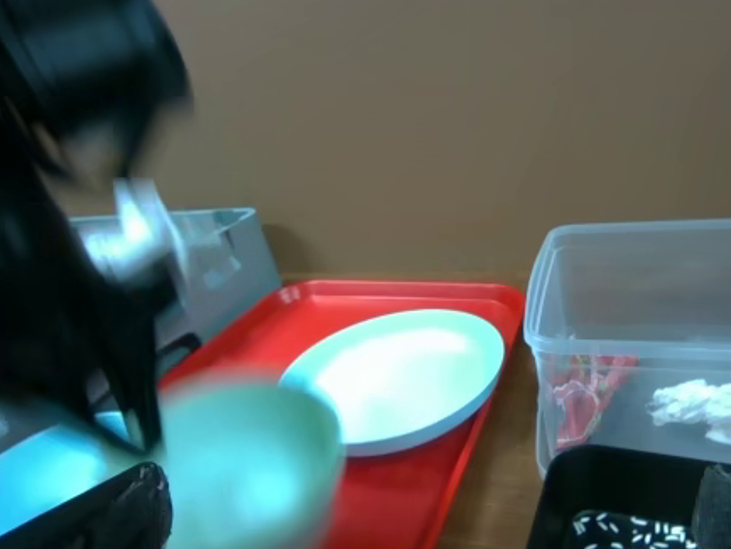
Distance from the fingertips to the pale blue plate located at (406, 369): 379 millimeters.
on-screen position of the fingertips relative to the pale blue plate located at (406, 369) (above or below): Below.
